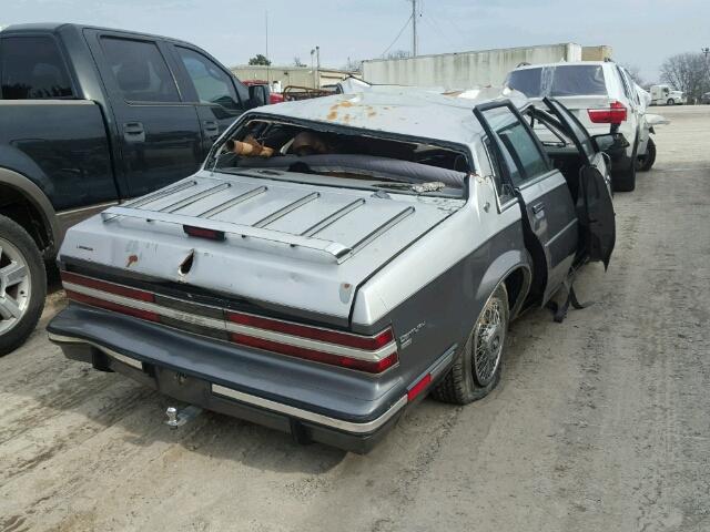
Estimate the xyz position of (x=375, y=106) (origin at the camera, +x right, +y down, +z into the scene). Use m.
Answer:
(0.12, -0.95, 3.87)

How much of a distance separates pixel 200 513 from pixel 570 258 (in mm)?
3083

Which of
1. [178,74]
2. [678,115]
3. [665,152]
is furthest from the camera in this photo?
[678,115]

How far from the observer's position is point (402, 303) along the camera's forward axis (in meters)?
2.58

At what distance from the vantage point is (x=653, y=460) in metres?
3.02

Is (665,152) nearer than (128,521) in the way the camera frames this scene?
No

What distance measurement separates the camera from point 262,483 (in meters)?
2.87

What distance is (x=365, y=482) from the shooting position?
9.51ft

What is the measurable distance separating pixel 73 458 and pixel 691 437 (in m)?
2.99

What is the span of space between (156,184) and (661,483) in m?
4.14

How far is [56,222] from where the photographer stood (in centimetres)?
445

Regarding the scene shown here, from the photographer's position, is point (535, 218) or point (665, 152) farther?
point (665, 152)

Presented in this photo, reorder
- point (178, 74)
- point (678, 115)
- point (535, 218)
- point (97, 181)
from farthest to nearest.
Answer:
point (678, 115) > point (178, 74) > point (97, 181) > point (535, 218)

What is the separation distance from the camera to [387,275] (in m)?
2.56

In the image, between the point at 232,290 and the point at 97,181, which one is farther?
the point at 97,181

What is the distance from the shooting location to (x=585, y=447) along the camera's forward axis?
315 cm

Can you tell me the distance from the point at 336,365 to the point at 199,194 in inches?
58.4

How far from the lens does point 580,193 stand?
15.5ft

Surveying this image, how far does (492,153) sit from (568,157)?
6.01ft

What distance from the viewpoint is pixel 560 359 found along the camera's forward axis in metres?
4.14

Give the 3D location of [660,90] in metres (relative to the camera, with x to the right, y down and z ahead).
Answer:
(24.08, -13.85, 51.19)

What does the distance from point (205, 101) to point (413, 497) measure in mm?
4268

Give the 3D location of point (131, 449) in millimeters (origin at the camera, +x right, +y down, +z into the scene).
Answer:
(-1078, 885, 3133)
